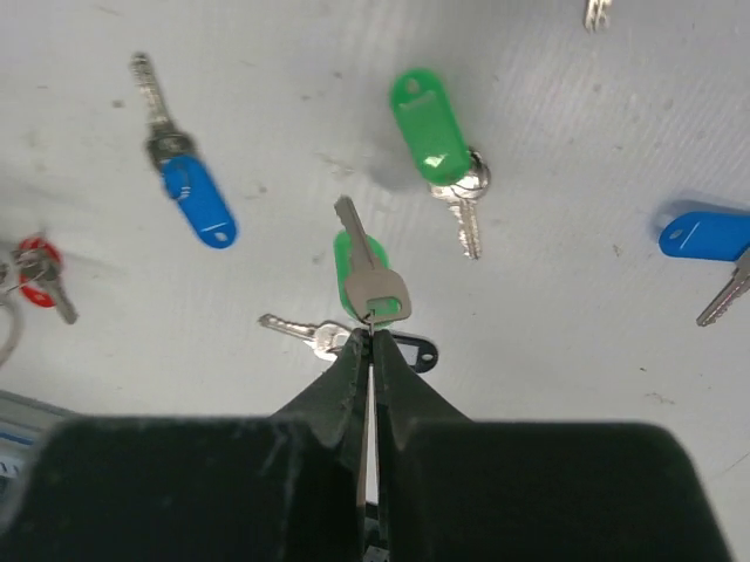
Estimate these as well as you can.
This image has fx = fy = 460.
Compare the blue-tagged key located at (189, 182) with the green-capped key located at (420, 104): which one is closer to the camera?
the green-capped key
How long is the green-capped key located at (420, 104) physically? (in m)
about 0.048 m
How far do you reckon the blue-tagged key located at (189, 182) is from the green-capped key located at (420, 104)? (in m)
about 0.112 m
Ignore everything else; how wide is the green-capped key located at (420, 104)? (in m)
about 0.021 m
